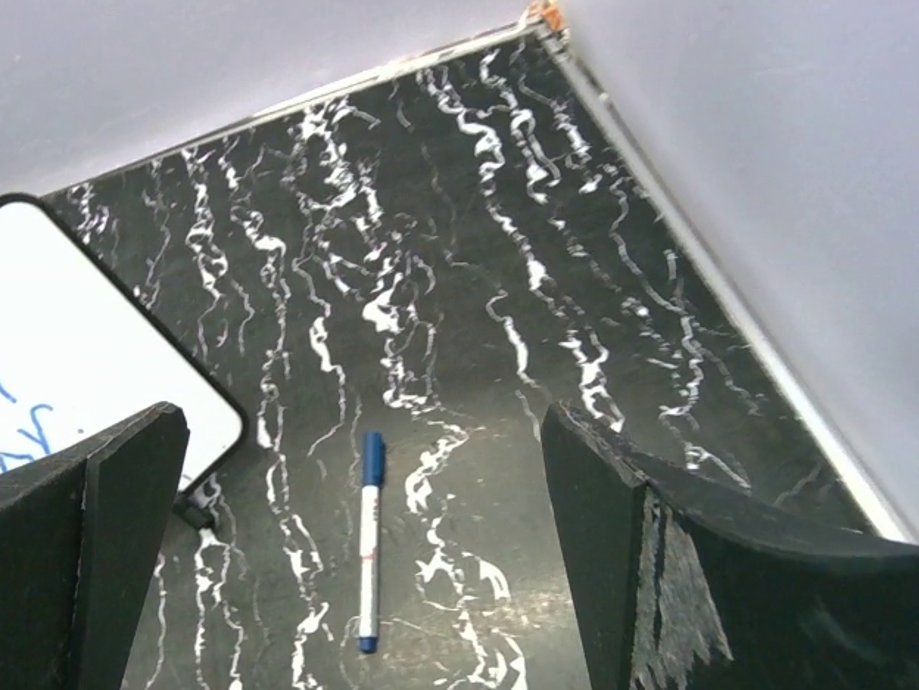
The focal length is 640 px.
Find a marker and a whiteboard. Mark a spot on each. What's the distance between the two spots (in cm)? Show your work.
Marker: at (373, 443), depth ≈ 44.1 cm
Whiteboard: at (0, 354), depth ≈ 36.7 cm
Offset in the image plane ≈ 22.2 cm
Depth offset = 44.1 - 36.7 = 7.4 cm
Distance = √(offset in the image plane² + depth offset²) = √(22.2² + 7.4²) = 23.4 cm
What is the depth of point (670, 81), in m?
0.488
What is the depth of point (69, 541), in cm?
9.2
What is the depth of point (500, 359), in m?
0.465
